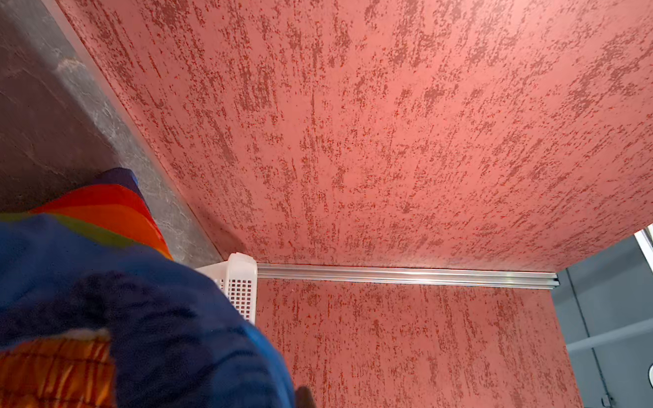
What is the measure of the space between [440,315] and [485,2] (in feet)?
2.584

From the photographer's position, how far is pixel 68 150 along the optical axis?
1.161 ft

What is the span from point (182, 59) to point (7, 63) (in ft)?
0.601

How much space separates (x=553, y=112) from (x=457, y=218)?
11.15 inches

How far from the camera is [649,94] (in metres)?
0.458

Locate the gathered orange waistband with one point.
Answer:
[42, 385]

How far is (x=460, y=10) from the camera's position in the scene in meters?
0.372

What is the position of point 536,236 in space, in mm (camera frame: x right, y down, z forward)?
(448, 68, 781)

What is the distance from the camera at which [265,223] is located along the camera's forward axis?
0.775m

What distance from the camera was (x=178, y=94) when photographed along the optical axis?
466 mm

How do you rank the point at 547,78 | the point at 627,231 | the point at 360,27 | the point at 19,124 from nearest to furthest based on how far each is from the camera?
the point at 19,124 < the point at 360,27 < the point at 547,78 < the point at 627,231

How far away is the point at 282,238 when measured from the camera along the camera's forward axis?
0.842 metres

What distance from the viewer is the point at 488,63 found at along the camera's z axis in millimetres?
422

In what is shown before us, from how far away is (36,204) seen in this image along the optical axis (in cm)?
30.9

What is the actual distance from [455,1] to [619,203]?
526 mm

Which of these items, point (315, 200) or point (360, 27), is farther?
point (315, 200)

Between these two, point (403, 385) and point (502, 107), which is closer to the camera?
point (502, 107)

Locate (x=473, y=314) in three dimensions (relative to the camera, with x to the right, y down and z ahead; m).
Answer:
(0.399, 0.291, 0.971)
